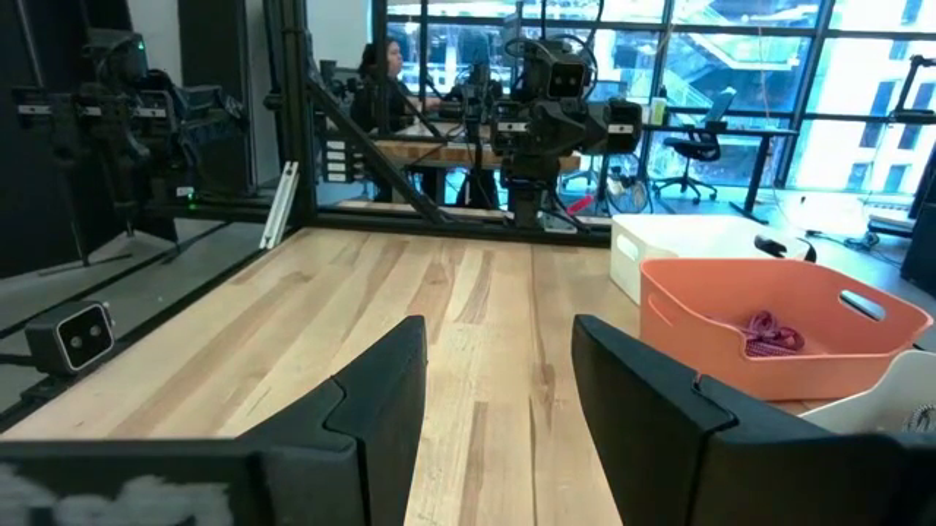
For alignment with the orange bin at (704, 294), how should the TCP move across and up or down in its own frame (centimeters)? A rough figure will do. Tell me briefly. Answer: Shift 23 cm right and 15 cm down.
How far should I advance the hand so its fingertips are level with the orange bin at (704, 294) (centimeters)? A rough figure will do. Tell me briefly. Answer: 35 cm ahead.
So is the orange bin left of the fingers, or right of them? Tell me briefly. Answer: Right, as far as I can tell.
